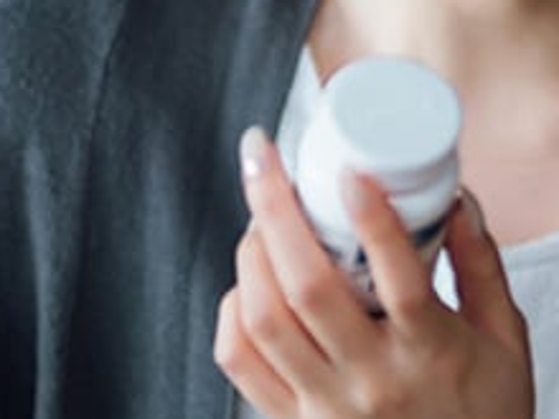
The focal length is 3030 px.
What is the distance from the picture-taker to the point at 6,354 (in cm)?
118

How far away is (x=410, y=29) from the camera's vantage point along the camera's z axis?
1215 millimetres

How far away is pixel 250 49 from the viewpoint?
119 cm

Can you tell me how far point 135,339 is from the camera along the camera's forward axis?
1184mm

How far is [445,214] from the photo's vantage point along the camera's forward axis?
0.86 metres

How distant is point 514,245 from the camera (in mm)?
1215

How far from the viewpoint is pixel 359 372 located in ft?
2.96

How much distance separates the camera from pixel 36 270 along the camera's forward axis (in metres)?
1.18

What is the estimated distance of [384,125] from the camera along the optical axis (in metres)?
0.81
